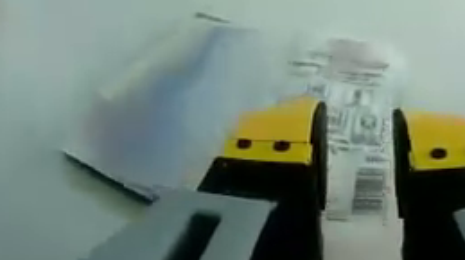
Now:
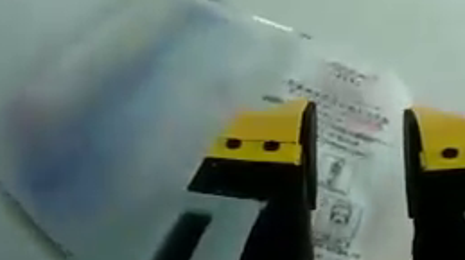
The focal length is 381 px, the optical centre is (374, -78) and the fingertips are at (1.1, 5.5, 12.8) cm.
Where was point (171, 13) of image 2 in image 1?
[202, 34]
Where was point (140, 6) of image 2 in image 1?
[177, 32]
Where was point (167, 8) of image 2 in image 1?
[198, 31]
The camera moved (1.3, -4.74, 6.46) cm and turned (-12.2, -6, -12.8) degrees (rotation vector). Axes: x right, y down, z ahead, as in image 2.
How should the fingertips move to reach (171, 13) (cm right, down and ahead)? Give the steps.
In image 1: (202, 34)
Lens distortion: large, but it has little effect on this depth
With the camera's turn undone = (202, 34) rotated by (12.2, 6, 12.8) degrees = (242, -86)
Disparity in y = -86 - 13 = -99 px
Pixels from centre = -86 - (-78) = -8 px
Depth = (focal length * move down - pixels from centre * move ahead) / disparity = (381 * (-4.74) - (-8) * 6.46) / (-99) = (-1805.94 - (-51.68)) / (-99) = -1754.26 / (-99) = 17.7 cm
Right of the camera: about -10.7 cm
Down from the camera: about 4.9 cm
From the fingertips = (right, down, depth) - fingertips = (-10.7, 4.9, 17.7) - (1.1, 5.5, 12.8) = (-11.8, -0.6, 4.9) cm
Between the fingers? no
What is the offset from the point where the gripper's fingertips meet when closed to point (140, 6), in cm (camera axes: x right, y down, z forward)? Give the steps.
In image 1: (177, 32)
Lens distortion: large, but it has little effect on this depth
With the camera's turn undone = (177, 32) rotated by (12.2, 6, 12.8) degrees = (220, -93)
Disparity in y = -93 - 6 = -99 px
Pixels from centre = -93 - (-78) = -15 px
Depth = (focal length * move down - pixels from centre * move ahead) / disparity = (381 * (-4.74) - (-15) * 6.46) / (-99) = (-1805.94 - (-96.9)) / (-99) = -1709.04 / (-99) = 17.3 cm
Right of the camera: about -12.5 cm
Down from the camera: about 4.5 cm
From the fingertips = (right, down, depth) - fingertips = (-12.5, 4.5, 17.3) - (1.1, 5.5, 12.8) = (-13.6, -1.0, 4.5) cm
Between the fingers? no
